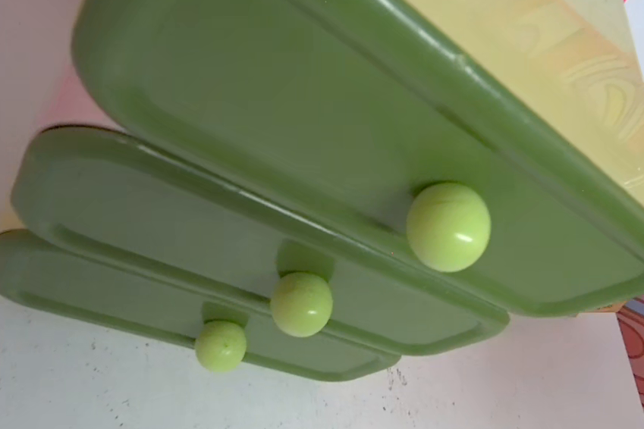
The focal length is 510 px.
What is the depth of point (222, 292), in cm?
21.1
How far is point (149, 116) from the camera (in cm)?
12.3
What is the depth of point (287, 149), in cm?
13.8
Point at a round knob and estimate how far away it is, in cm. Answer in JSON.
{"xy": [447, 226], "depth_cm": 14.2}
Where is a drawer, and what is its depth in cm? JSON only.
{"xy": [139, 302], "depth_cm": 22.4}
